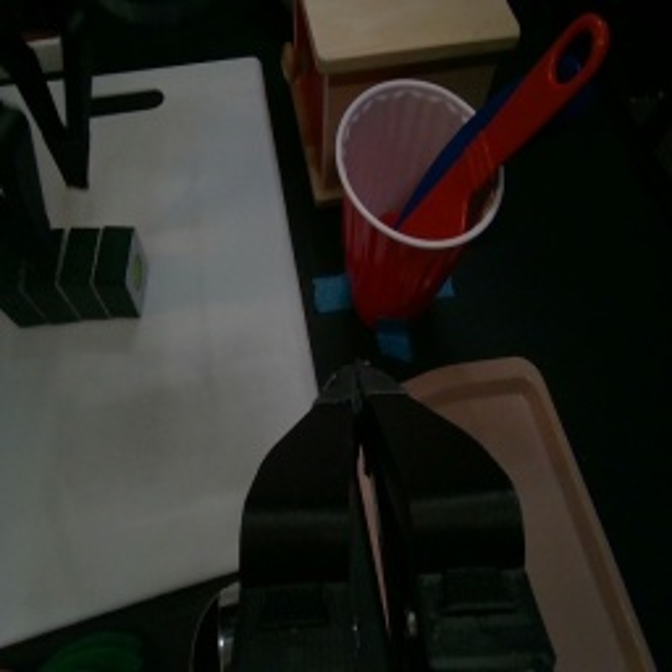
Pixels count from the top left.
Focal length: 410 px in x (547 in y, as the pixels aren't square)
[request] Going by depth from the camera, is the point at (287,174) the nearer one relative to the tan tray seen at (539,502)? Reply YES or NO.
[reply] NO
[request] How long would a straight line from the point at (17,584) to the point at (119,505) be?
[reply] 61 millimeters
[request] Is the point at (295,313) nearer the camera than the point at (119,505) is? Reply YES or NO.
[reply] NO
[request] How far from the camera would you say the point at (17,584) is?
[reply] 241 millimeters
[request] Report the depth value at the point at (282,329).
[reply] 316 millimeters
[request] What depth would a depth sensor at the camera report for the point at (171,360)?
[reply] 300 millimeters
